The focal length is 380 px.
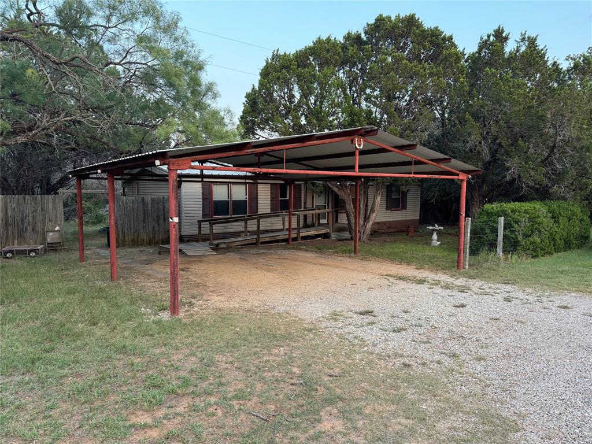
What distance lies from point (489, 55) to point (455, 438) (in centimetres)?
1429

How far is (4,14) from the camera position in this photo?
845 centimetres

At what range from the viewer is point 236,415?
9.84 ft

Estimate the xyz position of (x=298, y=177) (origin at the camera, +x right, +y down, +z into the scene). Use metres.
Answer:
(0.09, -1.47, 12.60)

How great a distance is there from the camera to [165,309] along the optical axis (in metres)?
5.77

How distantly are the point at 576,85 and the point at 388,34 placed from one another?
602cm

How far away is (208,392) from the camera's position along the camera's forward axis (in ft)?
10.9

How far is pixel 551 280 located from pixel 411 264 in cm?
310

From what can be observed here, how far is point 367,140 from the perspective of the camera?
23.9 feet

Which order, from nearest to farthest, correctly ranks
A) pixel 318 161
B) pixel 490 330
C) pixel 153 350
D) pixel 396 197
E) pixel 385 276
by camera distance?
pixel 153 350, pixel 490 330, pixel 385 276, pixel 318 161, pixel 396 197

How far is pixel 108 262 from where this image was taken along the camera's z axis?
968 cm

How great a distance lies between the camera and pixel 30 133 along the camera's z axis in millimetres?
7930

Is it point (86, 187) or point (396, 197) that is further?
point (86, 187)

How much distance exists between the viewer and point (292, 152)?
887 centimetres

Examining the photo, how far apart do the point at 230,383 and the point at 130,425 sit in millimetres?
917

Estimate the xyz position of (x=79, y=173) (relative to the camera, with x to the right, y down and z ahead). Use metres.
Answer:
(-4.98, -1.11, 8.73)

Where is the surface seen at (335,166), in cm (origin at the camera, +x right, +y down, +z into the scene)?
(116, -164, 1127)

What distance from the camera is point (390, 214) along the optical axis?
58.7ft

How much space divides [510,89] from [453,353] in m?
10.7

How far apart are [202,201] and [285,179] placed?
303 centimetres

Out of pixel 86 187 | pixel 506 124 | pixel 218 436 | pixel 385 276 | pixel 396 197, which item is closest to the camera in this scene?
pixel 218 436

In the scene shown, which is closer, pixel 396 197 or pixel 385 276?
pixel 385 276

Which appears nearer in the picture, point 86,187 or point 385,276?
point 385,276
